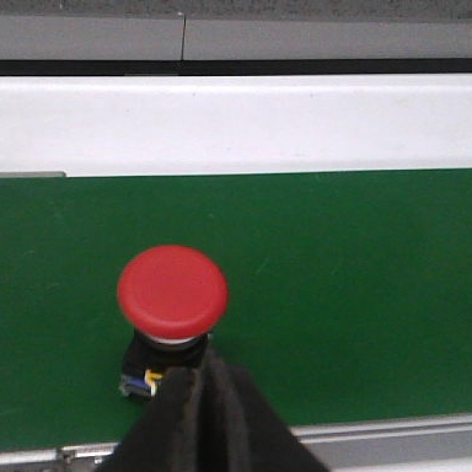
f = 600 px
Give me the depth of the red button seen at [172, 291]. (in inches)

Approximately 8.8 in.

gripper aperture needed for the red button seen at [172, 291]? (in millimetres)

Approximately 41 mm.

